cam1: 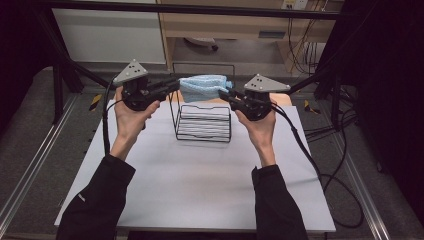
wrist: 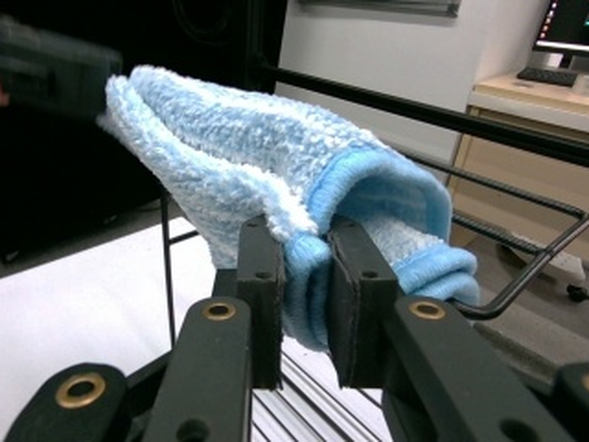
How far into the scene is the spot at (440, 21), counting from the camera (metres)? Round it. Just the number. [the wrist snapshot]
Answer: 1.2
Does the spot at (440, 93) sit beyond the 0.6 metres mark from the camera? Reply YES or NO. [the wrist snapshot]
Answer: YES
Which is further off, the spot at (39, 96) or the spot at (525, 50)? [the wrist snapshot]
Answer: spot at (525, 50)
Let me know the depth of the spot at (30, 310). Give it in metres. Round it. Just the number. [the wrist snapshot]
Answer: 0.4
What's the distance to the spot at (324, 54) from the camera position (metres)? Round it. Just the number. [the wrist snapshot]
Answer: 1.5
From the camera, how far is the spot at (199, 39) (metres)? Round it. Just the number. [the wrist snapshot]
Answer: 1.4
